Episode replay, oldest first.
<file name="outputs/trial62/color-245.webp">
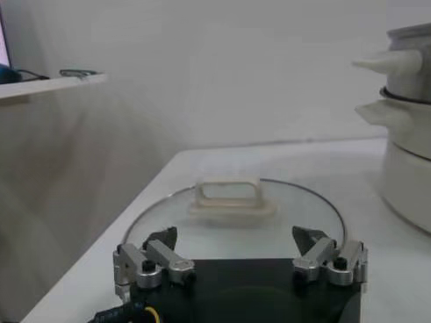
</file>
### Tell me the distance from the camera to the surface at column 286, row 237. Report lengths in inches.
13.6 in

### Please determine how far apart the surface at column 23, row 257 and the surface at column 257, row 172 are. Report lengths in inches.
35.9 in

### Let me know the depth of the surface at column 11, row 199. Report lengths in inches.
35.7 in

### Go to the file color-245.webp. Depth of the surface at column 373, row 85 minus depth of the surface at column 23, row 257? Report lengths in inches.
-14.3 in

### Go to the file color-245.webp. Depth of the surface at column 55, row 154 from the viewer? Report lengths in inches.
32.5 in

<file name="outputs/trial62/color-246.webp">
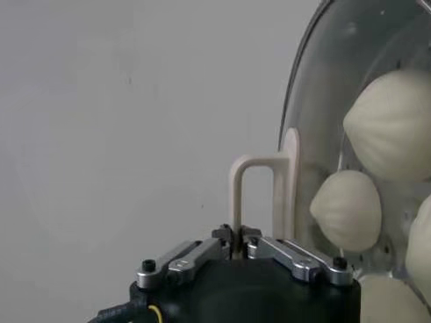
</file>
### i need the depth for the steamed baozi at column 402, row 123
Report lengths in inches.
6.7 in

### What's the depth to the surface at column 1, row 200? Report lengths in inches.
21.4 in

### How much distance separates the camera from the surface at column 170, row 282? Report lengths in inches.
6.0 in

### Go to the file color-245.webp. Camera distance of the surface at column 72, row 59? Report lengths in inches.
28.5 in

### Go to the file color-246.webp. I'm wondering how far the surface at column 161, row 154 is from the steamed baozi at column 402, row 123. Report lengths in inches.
16.7 in

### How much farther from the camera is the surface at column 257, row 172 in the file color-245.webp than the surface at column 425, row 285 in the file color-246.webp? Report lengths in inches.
16.7 in

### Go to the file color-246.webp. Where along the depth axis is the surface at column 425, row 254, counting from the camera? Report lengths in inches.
5.0 in

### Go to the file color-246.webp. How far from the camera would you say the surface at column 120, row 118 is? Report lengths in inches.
21.0 in

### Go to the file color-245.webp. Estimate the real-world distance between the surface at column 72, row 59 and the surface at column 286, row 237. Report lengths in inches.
26.6 in

